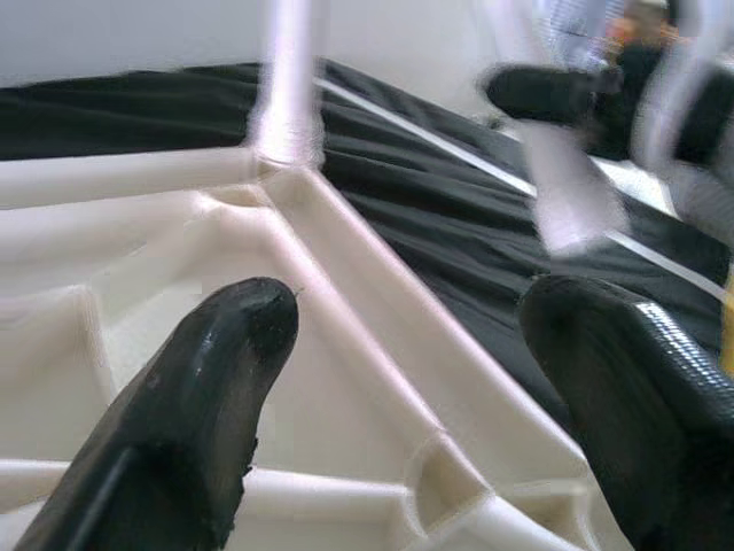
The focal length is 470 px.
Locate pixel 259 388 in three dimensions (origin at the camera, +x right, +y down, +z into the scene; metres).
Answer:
(-0.020, 0.020, 0.083)

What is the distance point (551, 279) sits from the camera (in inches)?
3.69

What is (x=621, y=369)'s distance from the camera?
0.068m

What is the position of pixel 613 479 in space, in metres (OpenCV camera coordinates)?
(0.038, 0.032, 0.074)

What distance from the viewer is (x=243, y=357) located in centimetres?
7.3

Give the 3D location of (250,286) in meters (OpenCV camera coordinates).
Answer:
(-0.023, 0.002, 0.088)

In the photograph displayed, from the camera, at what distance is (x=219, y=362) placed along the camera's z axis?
0.219 ft

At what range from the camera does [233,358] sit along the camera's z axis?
0.227ft

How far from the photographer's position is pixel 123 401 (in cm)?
6.1

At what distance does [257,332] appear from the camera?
0.080 m

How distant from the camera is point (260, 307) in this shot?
0.271 feet

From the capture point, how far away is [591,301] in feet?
0.254

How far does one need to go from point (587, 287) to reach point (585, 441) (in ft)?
0.087
